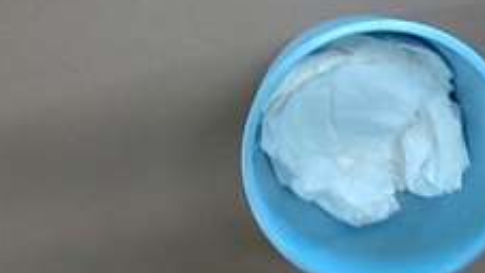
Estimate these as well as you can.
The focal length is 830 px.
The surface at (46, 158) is 0.0 inches above the table.
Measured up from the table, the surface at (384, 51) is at 2.2 inches.
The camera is 13.2 inches above the table.
